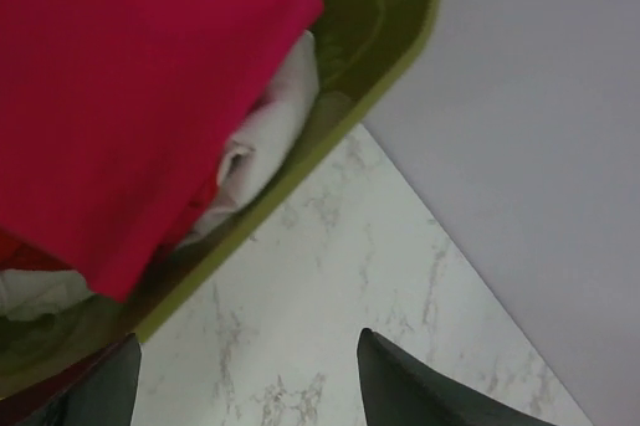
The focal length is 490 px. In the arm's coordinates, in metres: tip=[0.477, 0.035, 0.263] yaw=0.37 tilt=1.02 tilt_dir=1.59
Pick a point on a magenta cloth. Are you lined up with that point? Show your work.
Magenta cloth: at (68, 114)
Spot straight below the gripper: (163, 335)
Error right in the picture ~ -0.038 m
Error up in the picture ~ 0.098 m
Picture right, in the arm's axes = (cos(yaw), sin(yaw)) = (cos(0.37), sin(0.37)) = (0.932, 0.362)
Picture up, in the arm's axes = (-sin(yaw), cos(yaw)) = (-0.362, 0.932)
Move = error right * picture right + error up * picture up = -0.038 * (0.932, 0.362) + 0.098 * (-0.362, 0.932) = (-0.071, 0.078) m
New position = tip + move = (0.477, 0.035) + (-0.071, 0.078) = (0.406, 0.113) m
Length of the move = sqrt((-0.071)**2 + 0.078**2) = 0.105 m
Lined up (within 0.02 m)? 0.105 >= 0.02, so no
